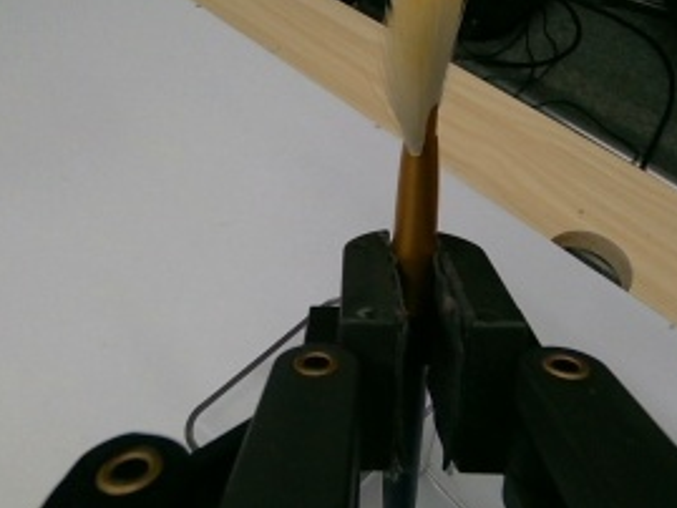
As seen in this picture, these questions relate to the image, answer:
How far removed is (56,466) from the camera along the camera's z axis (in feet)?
0.823

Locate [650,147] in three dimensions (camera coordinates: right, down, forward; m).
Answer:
(0.677, -0.232, 1.154)

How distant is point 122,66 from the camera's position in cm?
40.2

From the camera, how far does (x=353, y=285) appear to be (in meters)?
0.086

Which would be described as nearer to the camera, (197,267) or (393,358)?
(393,358)

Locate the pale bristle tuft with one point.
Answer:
[421, 41]

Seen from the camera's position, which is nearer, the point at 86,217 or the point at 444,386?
the point at 444,386

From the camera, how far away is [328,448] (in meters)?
0.057

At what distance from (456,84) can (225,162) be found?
0.178 metres

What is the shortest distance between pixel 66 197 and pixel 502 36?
1.317 m

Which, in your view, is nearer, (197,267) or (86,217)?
(197,267)

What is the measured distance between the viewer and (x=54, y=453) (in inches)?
10.00

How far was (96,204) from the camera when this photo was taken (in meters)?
0.333

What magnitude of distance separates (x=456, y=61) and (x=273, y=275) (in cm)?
122.4

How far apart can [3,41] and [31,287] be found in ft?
0.812

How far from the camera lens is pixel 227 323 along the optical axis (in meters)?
0.281

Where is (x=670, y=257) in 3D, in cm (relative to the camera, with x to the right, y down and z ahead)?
(18.7, 0.2, 30.1)

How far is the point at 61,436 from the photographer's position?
0.846ft
